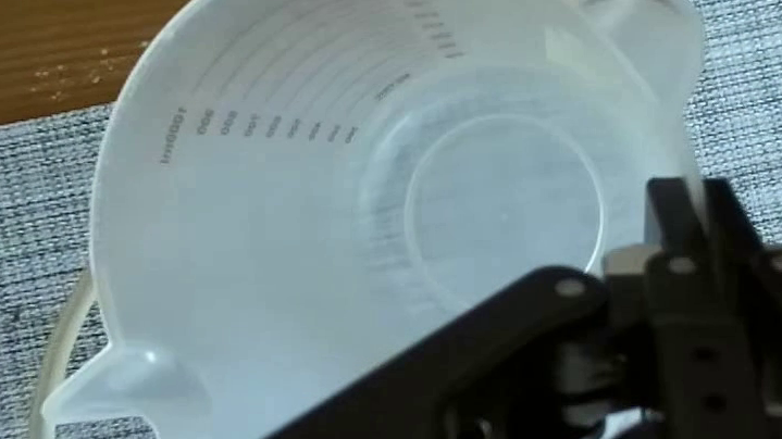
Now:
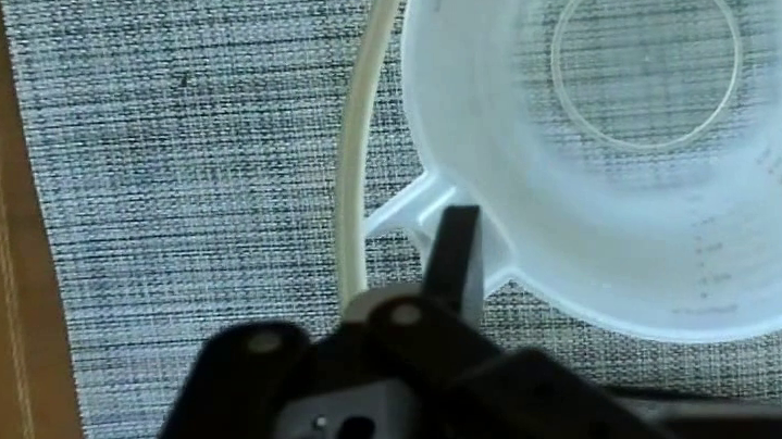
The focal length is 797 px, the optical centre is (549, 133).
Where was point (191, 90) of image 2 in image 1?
[25, 323]
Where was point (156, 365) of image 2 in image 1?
out of view
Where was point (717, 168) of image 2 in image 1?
hidden
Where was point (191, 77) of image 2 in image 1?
[24, 310]
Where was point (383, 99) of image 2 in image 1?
hidden
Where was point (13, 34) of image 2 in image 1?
out of view
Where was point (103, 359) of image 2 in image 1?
out of view
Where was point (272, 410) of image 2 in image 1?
on the gripper
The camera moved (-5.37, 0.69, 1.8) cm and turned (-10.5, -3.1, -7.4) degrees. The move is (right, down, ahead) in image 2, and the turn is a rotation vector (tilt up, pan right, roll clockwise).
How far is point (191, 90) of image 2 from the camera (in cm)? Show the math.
Same point in image 1: (25, 323)
Lens distortion: small
Without the rotation = (25, 323) rotated by (10.5, 3.1, 7.4) degrees = (84, 108)
Parallax in x = 84 - 191 = -107 px
Pixels from centre = 84 - 549 = -465 px
Depth = (focal length * move right - pixels from centre * move ahead) / parallax = (797 * (-5.37) - (-465) * 1.8) / (-107) = (-4279.89 - (-837)) / (-107) = -3442.89 / (-107) = 32.2 cm
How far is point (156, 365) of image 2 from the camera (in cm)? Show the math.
Same point in image 1: out of view, so can't triangulate
Depth: about 33.9 cm
